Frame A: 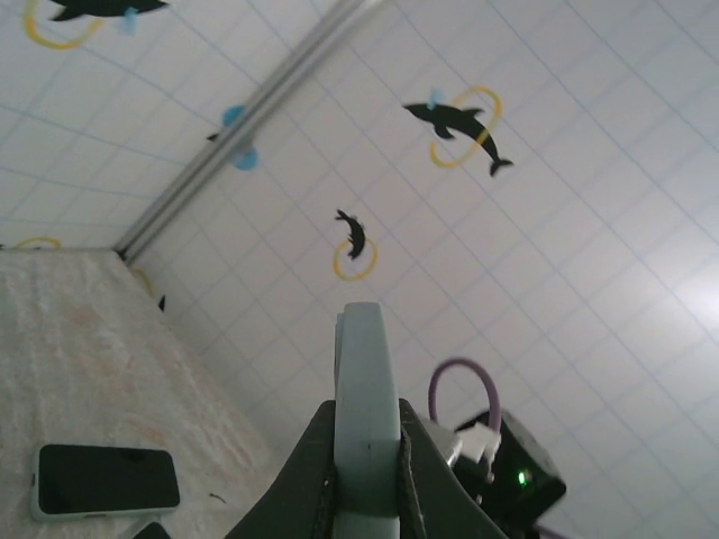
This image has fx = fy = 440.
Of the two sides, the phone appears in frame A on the left.
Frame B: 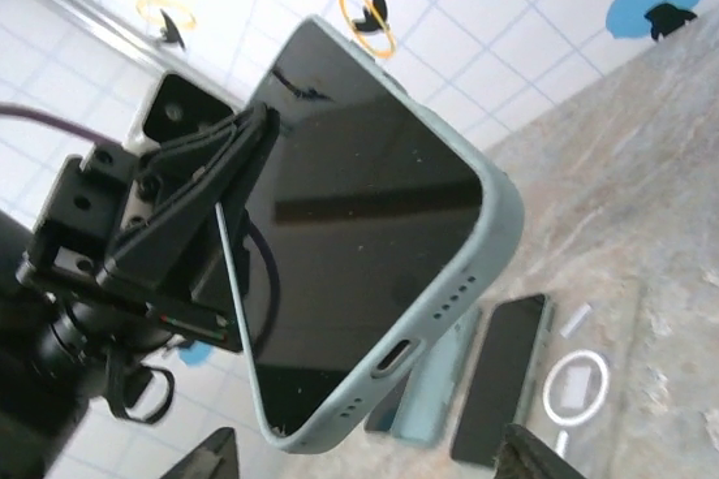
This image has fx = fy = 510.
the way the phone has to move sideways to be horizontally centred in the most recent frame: left.
